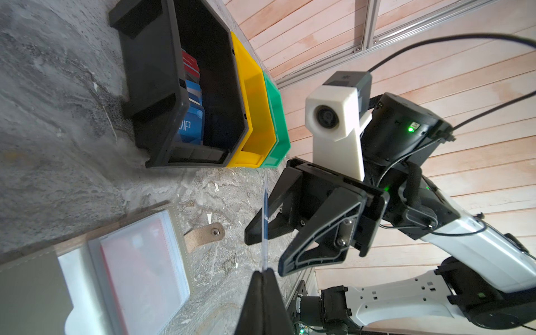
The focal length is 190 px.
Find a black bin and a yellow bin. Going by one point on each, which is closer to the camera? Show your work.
Black bin: pixel (159, 27), depth ≈ 17.1 cm
Yellow bin: pixel (244, 157), depth ≈ 32.1 cm
Depths: 17.1 < 32.1
Closer to the camera: black bin
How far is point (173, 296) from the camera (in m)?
0.185
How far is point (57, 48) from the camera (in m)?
0.150
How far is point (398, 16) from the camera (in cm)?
65.8
